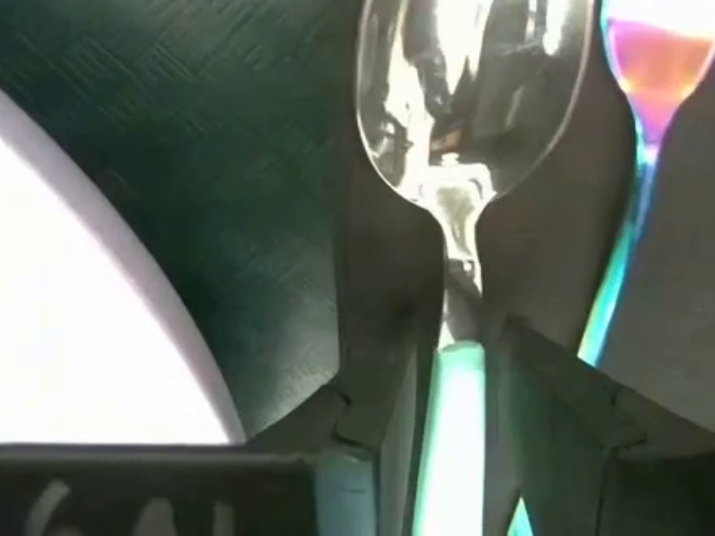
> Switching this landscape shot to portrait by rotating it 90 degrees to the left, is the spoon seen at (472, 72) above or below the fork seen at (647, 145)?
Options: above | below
below
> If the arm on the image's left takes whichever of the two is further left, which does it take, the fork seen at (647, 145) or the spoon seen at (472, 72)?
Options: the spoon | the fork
the spoon
